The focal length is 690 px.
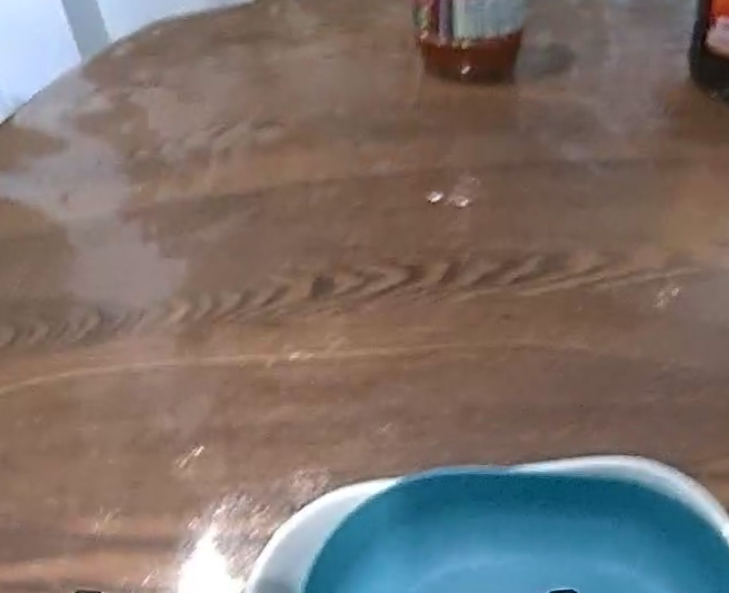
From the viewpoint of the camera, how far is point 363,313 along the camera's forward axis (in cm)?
28.6

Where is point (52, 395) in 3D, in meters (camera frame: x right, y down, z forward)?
(-0.133, 0.039, 0.268)

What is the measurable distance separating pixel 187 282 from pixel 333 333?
0.261ft

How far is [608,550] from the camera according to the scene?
17.4 cm

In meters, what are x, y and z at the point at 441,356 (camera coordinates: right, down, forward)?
(0.030, 0.023, 0.266)

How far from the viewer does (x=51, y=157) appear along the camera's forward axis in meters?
0.421

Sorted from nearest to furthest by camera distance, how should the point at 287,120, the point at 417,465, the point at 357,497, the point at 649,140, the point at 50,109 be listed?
the point at 357,497 < the point at 417,465 < the point at 649,140 < the point at 287,120 < the point at 50,109

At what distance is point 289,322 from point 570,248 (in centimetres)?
13.3

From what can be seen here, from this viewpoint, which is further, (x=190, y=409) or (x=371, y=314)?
(x=371, y=314)

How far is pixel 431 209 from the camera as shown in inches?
13.13

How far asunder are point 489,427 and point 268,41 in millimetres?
387

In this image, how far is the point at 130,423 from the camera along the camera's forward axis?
25.4cm

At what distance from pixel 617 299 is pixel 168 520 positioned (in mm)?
203

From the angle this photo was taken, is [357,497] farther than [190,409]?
No

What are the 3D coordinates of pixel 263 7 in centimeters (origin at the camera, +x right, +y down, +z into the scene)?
(-8.6, -26.3, 57.5)

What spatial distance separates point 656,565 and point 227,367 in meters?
0.178

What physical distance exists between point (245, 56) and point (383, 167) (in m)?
0.200

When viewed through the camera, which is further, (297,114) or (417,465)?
(297,114)

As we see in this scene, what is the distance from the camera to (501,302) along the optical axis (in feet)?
0.935

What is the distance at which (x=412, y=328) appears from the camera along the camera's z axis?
0.278 meters

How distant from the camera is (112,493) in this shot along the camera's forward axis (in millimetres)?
231

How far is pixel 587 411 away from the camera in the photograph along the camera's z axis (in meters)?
0.242

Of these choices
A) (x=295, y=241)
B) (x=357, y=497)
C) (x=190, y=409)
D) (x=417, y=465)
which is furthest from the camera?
(x=295, y=241)
